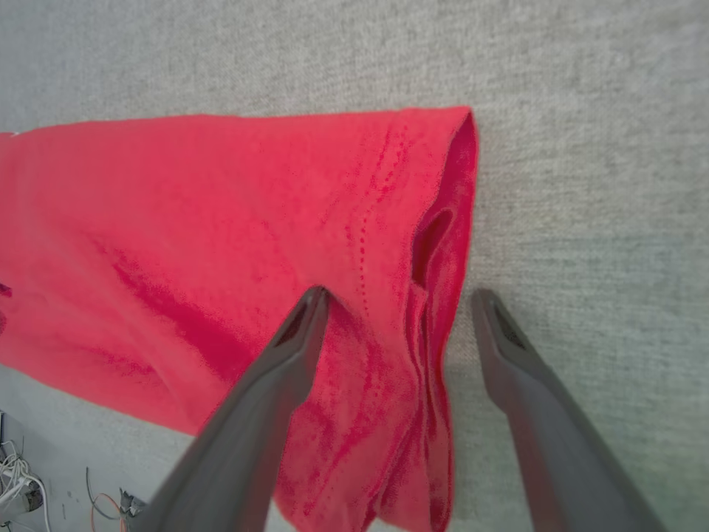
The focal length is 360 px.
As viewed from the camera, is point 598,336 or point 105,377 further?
point 105,377

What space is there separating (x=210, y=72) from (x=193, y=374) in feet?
0.37

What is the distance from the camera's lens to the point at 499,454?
9.6 centimetres

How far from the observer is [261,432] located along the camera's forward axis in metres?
0.07

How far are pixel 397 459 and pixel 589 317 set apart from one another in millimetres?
66

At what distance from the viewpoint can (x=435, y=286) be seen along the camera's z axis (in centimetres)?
9.8

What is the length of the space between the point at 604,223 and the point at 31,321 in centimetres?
29.1

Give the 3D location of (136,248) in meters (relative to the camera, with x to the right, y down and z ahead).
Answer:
(-0.092, -0.007, 0.161)

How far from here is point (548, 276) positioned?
8.4 centimetres

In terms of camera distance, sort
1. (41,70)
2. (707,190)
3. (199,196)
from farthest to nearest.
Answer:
(41,70) → (199,196) → (707,190)

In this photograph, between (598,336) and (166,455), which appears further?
(166,455)

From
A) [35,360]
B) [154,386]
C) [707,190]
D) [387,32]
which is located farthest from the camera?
[35,360]

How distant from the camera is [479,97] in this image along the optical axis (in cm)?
8.7

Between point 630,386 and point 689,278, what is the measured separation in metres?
0.03

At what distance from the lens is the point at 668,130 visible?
0.225 feet

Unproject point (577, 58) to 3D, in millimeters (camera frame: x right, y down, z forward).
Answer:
(50, -46, 76)

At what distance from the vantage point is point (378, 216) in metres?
0.10

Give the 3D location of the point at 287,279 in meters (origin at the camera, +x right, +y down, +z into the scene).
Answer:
(-0.022, 0.005, 0.124)

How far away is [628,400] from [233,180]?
13.2cm

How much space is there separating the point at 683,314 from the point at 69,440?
339 millimetres

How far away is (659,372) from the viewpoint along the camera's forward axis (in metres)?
0.07

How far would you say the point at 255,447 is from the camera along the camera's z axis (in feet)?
0.22

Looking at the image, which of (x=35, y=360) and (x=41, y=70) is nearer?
(x=41, y=70)
